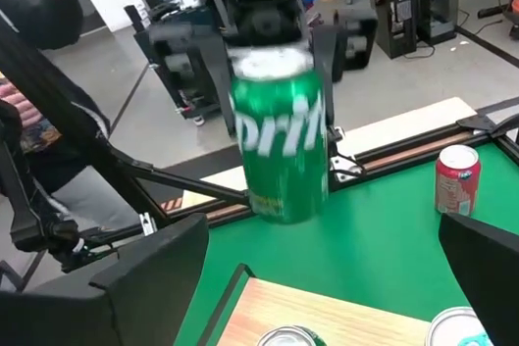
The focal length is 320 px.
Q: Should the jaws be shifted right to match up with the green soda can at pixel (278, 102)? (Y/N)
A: N
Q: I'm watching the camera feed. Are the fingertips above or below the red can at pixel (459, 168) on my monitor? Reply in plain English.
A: The fingertips appear below the red can at pixel (459, 168) in the photo.
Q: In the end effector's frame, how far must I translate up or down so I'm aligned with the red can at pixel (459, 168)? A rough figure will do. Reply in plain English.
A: For the arm to point straight at the red can at pixel (459, 168), its up/down shift in the tool frame is 11 centimeters down.
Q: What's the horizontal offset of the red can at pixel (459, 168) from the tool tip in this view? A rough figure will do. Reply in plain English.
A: The horizontal offset in the image from the tool tip to the red can at pixel (459, 168) is 24 centimeters to the right.
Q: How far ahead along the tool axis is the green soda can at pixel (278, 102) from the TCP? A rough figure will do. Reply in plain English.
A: The green soda can at pixel (278, 102) lies ahead of the gripper tips, along the gripper axis, by 10 centimeters.
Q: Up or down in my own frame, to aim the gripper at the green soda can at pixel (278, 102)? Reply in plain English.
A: For pointing at the green soda can at pixel (278, 102), the required vertical shift in the tool frame is up.
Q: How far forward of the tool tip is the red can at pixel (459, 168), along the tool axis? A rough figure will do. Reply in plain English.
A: Measured along the approach axis, the fingertips are short of the red can at pixel (459, 168) by 35 centimeters.
